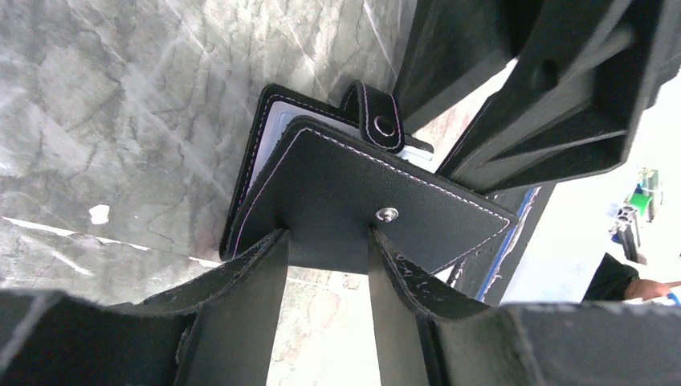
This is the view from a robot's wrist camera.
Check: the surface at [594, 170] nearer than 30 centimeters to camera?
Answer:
Yep
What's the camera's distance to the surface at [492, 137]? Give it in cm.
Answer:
12.0 centimeters
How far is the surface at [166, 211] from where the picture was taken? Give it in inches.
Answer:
5.2 inches
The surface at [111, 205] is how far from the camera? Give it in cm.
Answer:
11.9 centimeters
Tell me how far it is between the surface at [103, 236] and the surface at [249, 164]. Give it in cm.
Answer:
5.8 centimeters
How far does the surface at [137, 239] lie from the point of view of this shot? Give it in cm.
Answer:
12.8 centimeters
